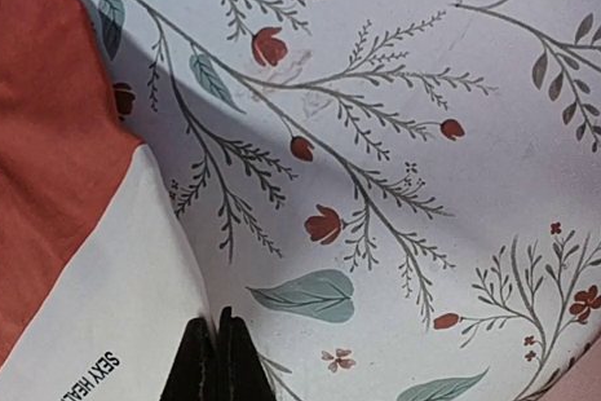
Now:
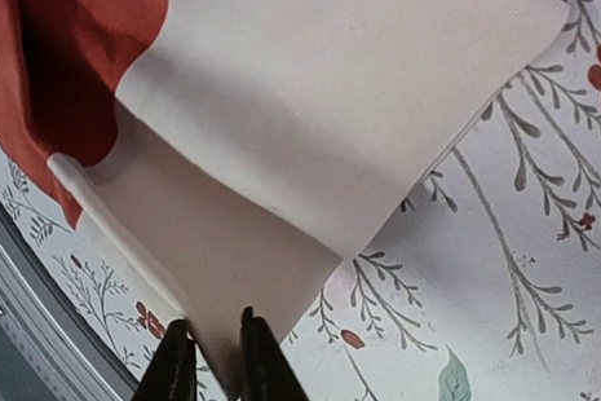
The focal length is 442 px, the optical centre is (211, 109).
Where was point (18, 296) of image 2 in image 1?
out of view
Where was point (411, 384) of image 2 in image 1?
out of view
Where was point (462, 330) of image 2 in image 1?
out of view
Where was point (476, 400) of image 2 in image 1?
out of view
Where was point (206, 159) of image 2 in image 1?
out of view
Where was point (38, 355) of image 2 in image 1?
out of view
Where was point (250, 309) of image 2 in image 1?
on the gripper
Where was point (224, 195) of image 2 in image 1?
out of view
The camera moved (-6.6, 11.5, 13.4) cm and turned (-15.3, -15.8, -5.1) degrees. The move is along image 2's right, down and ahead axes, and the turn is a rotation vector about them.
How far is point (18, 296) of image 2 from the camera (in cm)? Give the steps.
Match in image 1: out of view, so can't triangulate
Estimated depth ~ 27.4 cm
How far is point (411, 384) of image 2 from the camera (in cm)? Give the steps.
Match in image 1: out of view, so can't triangulate
Estimated depth ~ 10.6 cm
